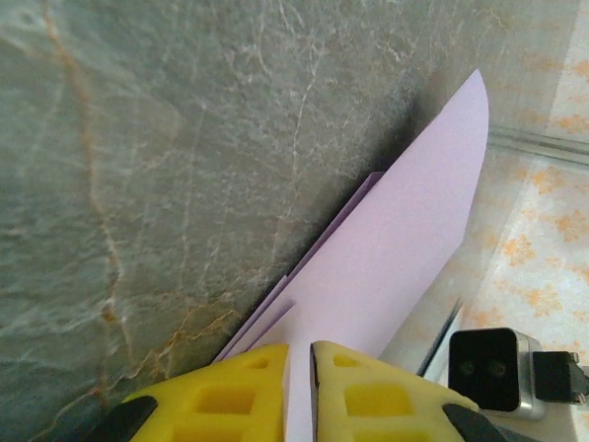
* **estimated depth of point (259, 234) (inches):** 3
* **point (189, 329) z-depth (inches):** 3
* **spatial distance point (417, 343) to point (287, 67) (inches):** 11
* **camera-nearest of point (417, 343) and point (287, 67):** point (287, 67)
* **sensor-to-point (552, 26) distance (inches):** 13
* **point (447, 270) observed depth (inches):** 12
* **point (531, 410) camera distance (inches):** 7
